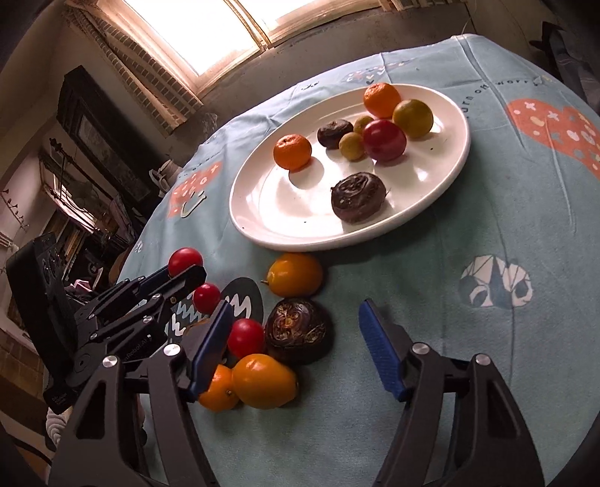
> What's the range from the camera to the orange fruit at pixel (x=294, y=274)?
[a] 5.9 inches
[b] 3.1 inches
[a]
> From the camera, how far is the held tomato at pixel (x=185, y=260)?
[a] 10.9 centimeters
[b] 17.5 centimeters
[b]
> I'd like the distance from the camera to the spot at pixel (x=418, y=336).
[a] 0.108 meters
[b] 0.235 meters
[a]
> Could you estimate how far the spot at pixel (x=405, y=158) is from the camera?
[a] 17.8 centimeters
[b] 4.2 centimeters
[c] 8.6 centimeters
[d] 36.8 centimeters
[a]
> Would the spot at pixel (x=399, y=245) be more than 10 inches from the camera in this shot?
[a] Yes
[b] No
[b]
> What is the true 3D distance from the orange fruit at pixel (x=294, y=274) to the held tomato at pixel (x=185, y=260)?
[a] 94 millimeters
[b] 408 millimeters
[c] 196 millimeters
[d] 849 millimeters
[a]
